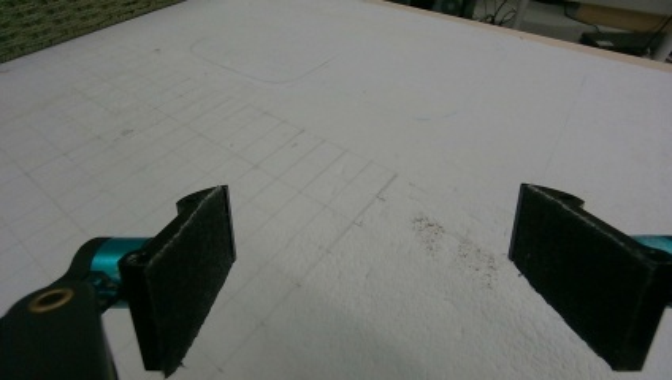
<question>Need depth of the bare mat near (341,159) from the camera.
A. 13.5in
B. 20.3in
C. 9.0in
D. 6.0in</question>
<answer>C.</answer>
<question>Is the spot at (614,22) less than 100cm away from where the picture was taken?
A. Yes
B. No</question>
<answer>B.</answer>
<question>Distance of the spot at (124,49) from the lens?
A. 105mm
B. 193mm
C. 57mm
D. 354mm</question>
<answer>D.</answer>
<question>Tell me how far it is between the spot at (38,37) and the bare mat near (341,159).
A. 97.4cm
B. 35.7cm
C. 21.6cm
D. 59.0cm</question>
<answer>B.</answer>
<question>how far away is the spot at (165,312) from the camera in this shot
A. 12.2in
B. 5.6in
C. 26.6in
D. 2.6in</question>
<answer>D.</answer>
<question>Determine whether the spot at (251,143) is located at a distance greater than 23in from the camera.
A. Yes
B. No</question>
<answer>B.</answer>
